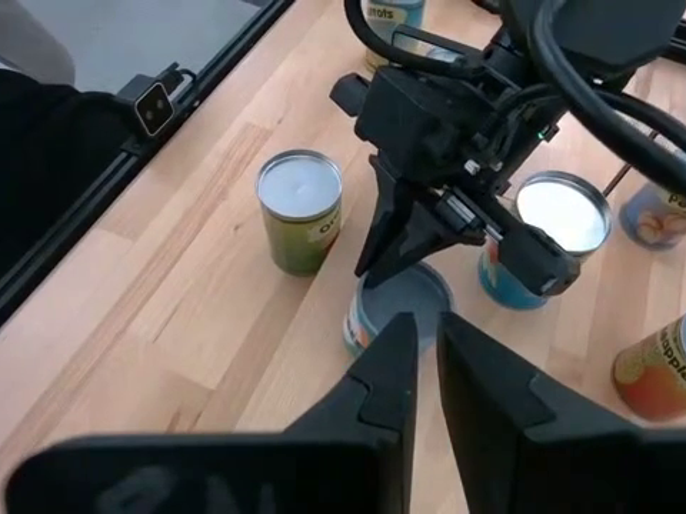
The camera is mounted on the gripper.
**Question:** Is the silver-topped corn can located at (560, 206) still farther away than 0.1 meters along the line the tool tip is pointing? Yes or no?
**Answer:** Yes

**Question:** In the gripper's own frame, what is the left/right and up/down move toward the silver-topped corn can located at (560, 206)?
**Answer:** Right by 0.112 meters / down by 0.025 meters

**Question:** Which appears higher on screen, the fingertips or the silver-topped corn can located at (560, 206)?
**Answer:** The silver-topped corn can located at (560, 206)

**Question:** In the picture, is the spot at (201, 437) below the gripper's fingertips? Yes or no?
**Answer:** Yes

